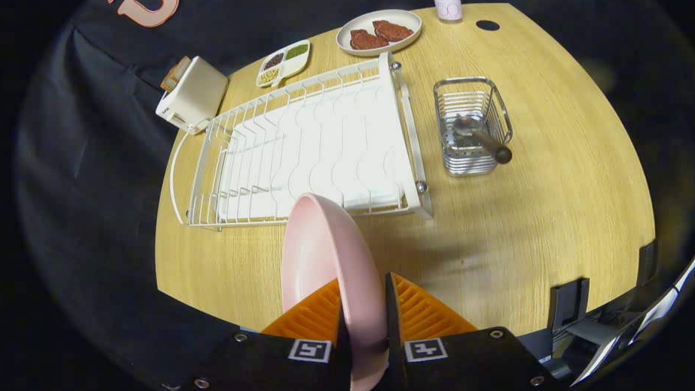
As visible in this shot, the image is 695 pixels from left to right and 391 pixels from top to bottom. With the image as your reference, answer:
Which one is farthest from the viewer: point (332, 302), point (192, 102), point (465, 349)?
point (192, 102)

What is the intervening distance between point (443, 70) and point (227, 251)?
0.530 meters

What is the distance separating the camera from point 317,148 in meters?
0.381

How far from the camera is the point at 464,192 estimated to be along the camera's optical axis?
0.902 feet

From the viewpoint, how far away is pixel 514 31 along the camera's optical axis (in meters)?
0.297

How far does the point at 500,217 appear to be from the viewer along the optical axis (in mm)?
249

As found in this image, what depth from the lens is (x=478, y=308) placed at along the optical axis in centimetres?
22.6

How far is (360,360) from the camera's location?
0.088 meters

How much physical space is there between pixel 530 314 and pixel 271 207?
414 mm

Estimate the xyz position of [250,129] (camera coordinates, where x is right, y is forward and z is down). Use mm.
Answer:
(-203, 456, -150)

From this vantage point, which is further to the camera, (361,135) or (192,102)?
(192,102)

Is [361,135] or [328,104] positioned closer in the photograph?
[361,135]

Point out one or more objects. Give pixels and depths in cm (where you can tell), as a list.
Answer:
- white dish rack (316, 147): 38.2 cm
- wooden table (554, 214): 21.7 cm
- cream toaster (193, 97): 47.7 cm
- small wire basket (471, 124)
- pink plate (328, 258)

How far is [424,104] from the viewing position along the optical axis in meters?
0.334

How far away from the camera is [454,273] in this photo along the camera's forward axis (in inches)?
9.93

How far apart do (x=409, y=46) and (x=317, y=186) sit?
364mm

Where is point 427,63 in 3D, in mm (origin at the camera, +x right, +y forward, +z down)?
(138, 356, -268)

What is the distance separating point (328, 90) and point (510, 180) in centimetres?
35.3
